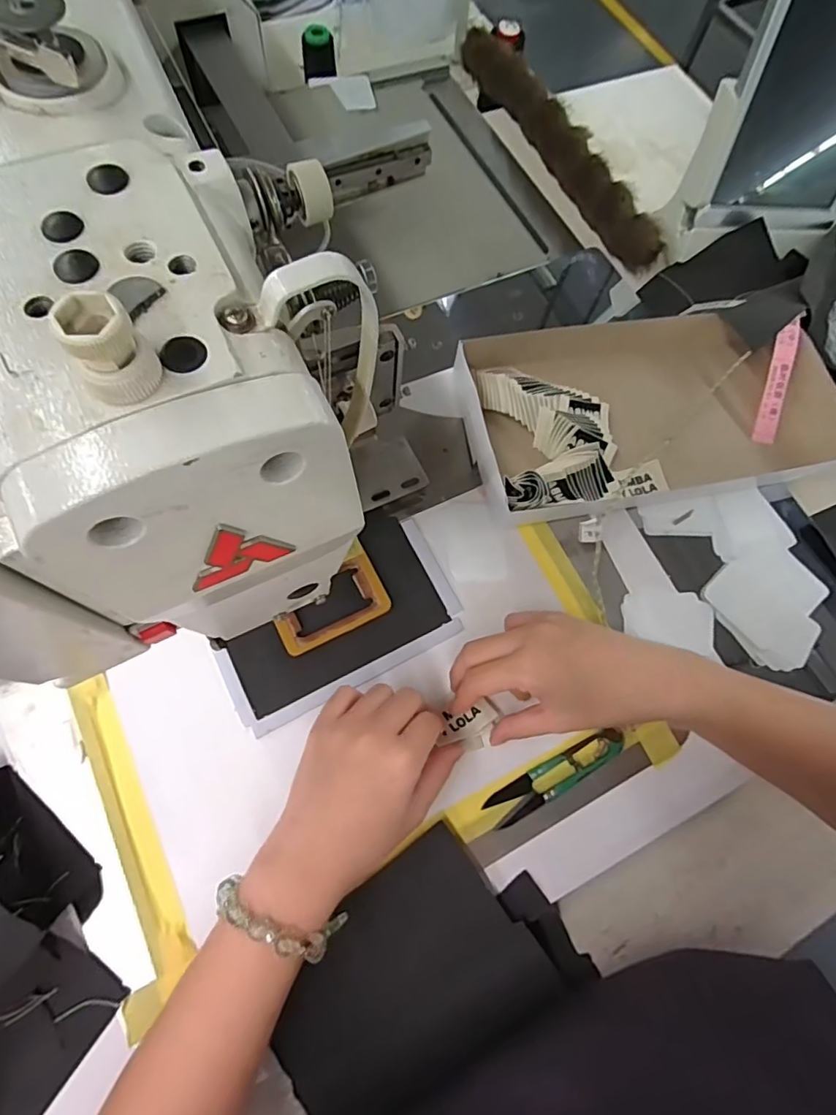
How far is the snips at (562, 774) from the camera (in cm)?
36.3
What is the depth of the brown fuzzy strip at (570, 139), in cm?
59.0
